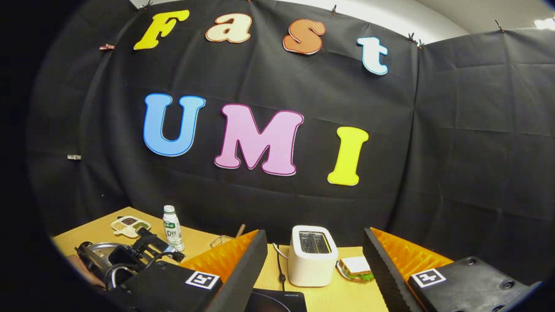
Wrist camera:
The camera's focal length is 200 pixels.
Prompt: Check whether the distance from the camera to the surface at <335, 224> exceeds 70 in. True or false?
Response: False

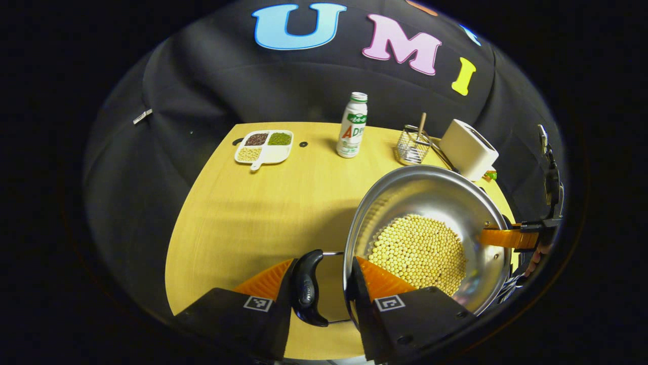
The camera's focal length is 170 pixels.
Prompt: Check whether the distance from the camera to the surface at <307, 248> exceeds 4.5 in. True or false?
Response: True

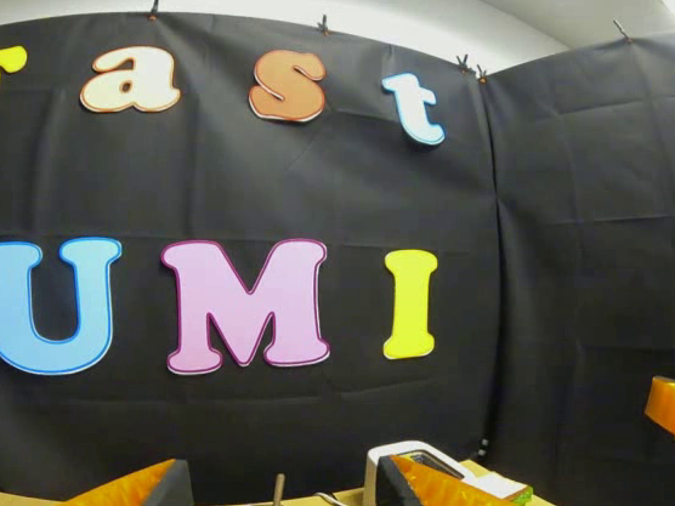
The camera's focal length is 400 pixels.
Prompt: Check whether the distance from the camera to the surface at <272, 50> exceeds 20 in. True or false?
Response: True

